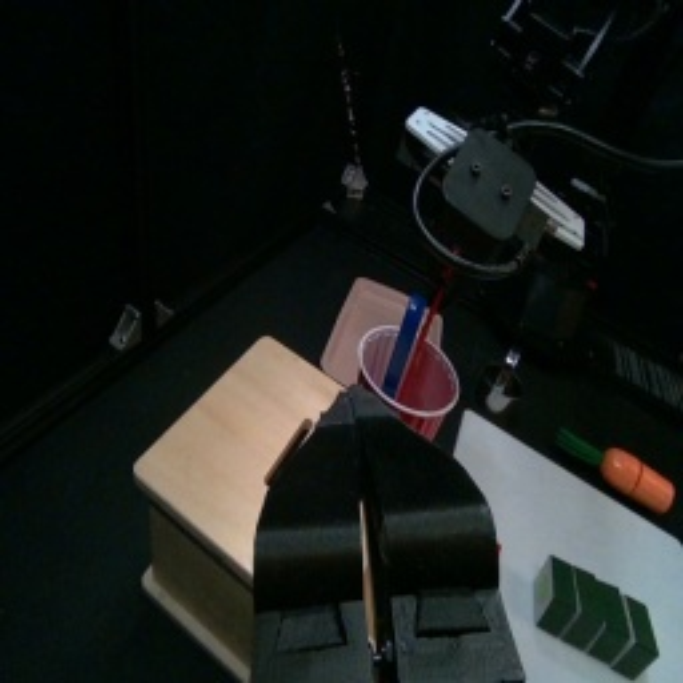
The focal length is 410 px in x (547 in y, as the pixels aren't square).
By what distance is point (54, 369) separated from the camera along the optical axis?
402 mm

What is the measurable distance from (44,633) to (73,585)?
0.028 meters

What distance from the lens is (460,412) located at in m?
0.516

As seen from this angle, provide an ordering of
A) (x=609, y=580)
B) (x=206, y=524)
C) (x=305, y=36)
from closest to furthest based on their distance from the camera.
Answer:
(x=206, y=524) < (x=609, y=580) < (x=305, y=36)

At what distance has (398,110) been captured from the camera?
83.1 cm

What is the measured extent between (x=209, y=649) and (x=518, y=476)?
1.143ft

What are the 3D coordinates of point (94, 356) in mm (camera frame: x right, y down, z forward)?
(-265, 6, 438)

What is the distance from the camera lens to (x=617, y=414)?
599mm

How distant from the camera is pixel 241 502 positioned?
251 millimetres

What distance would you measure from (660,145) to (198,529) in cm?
83.4

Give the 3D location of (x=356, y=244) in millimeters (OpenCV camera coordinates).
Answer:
(25, -140, 732)

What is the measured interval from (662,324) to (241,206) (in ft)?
2.507

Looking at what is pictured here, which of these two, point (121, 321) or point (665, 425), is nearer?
point (121, 321)

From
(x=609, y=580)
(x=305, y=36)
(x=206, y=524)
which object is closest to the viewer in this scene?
(x=206, y=524)

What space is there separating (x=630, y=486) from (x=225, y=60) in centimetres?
59.4

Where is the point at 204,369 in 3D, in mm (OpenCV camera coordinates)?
(-157, 18, 469)

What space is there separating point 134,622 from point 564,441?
47.9 cm

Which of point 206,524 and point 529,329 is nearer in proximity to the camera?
point 206,524

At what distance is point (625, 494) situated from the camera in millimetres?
485

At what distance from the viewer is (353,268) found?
0.681m

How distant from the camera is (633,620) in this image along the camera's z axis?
33.6cm

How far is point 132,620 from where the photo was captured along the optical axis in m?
0.300

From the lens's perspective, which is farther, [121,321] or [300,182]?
[300,182]
